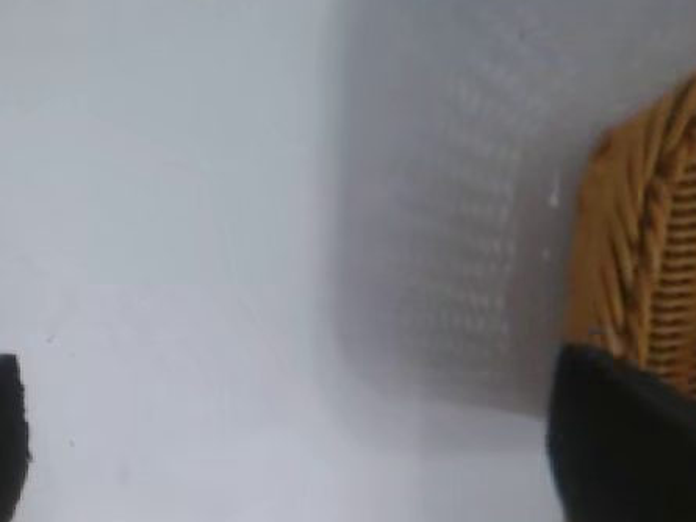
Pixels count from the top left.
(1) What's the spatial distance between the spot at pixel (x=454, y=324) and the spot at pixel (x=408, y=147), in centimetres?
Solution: 7.2 centimeters
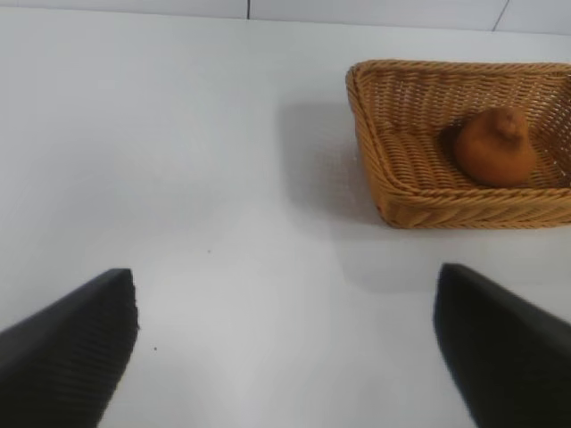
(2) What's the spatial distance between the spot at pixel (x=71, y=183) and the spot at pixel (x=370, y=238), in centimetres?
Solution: 29.7 centimeters
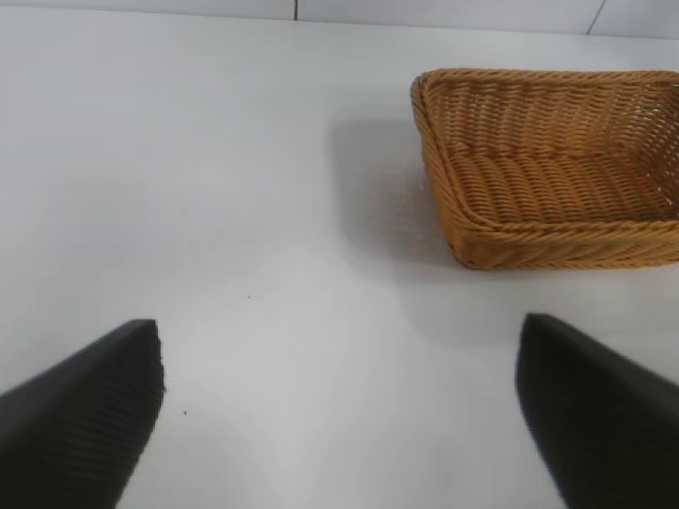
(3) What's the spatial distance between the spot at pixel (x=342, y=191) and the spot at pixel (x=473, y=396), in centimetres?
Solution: 21.3 centimeters
